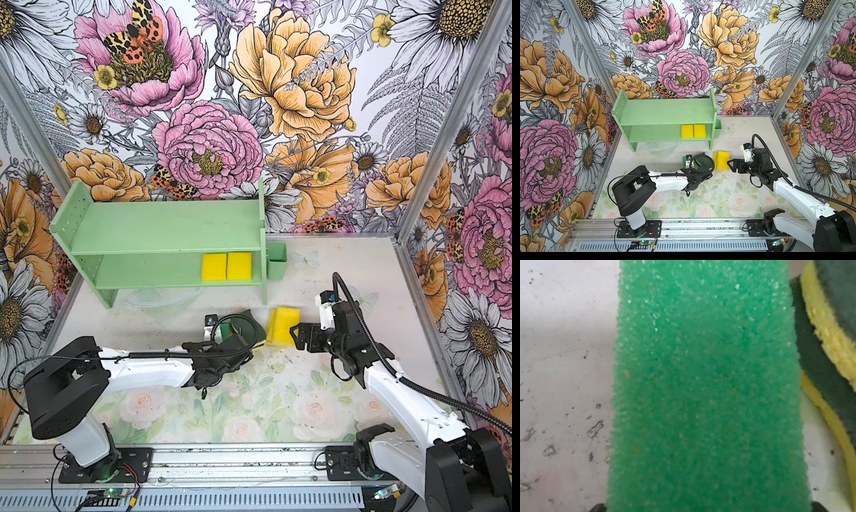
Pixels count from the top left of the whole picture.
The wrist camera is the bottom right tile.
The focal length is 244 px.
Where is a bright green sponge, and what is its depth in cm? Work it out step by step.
Location: (708, 396)
Endpoints: (614, 411), (799, 408)
Apparent size = √((799 − 614)² + (411 − 408)²) = 185 px
Physical size ≈ 6.3 cm
Distance from the camera = focal length × physical size / apparent size = 244 × 6.3 / 185 = 8.3 cm
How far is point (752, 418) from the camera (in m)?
0.08
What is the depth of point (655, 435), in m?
0.08
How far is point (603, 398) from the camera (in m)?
0.13
